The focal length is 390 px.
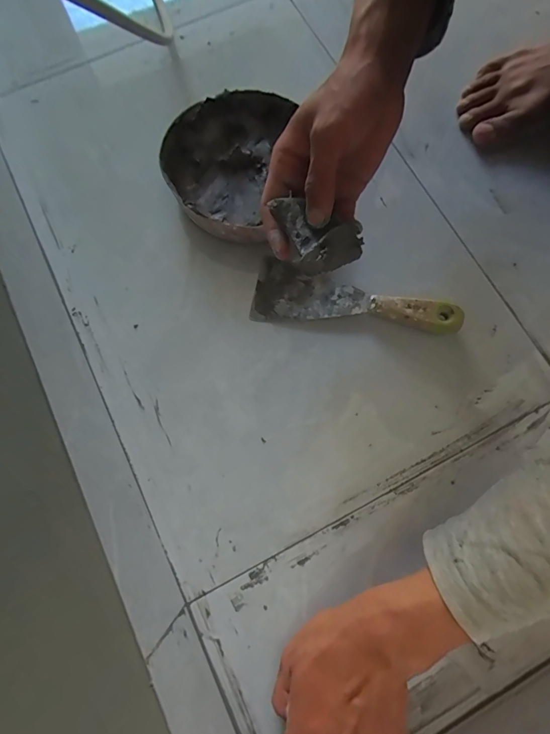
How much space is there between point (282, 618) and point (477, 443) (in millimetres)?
233

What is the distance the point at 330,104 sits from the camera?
269 mm

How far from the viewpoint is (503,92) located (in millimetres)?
437

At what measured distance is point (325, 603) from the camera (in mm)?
330

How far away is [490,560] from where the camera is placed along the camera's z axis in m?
0.25

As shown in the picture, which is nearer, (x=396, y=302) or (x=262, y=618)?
(x=262, y=618)

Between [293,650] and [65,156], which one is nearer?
[293,650]

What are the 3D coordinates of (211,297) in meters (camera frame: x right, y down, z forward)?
(-0.065, -0.071, 0.401)

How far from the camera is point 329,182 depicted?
28.6cm

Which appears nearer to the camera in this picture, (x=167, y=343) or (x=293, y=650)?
(x=293, y=650)

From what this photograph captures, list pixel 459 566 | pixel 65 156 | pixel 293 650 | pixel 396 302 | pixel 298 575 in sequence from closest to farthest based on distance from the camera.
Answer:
pixel 459 566
pixel 293 650
pixel 298 575
pixel 396 302
pixel 65 156

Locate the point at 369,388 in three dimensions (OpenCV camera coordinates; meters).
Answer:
(0.091, 0.021, 0.376)

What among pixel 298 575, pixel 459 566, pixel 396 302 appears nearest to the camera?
pixel 459 566

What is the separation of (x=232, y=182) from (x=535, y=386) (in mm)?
376

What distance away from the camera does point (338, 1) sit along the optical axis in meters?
0.52

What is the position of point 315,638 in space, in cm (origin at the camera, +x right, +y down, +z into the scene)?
(3.1, 20.2, 29.2)

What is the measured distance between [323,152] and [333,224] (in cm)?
5.0

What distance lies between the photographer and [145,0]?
1.705 feet

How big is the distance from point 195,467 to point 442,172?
16.19 inches

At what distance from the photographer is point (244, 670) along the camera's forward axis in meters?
0.32

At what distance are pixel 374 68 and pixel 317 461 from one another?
1.014 feet

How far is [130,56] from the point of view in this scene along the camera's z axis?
51.3 centimetres

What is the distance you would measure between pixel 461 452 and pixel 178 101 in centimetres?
53.2
